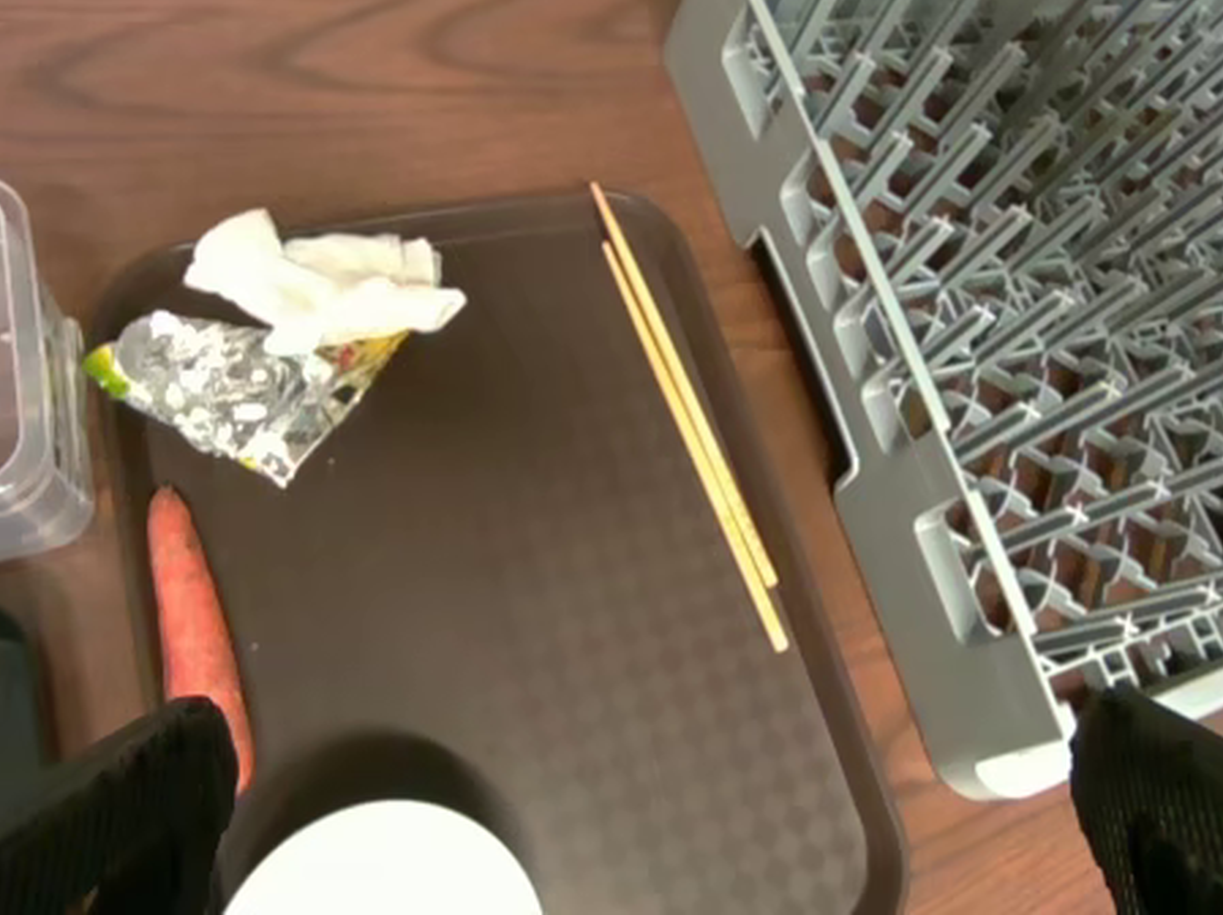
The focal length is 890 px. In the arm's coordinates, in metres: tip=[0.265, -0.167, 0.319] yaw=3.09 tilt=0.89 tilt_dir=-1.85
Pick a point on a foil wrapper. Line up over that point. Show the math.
Foil wrapper: pixel (251, 401)
Where the gripper would land: (447, 786)
Gap right in the image ~ -0.104 m
Gap up in the image ~ 0.161 m
Image right, in the arm's axes = (cos(yaw), sin(yaw)) = (cos(3.09), sin(3.09)) = (-0.999, 0.052)
Image up, in the arm's axes = (-sin(yaw), cos(yaw)) = (-0.052, -0.999)
Move = gap right * image right + gap up * image up = -0.104 * (-0.999, 0.052) + 0.161 * (-0.052, -0.999) = (0.096, -0.166) m
New position = tip + move = (0.265, -0.167) + (0.096, -0.166) = (0.361, -0.333) m
Distance to move = sqrt(0.096**2 + (-0.166)**2) = 0.192 m
Lined up already (within 0.02 m)? 0.192 >= 0.02, so no
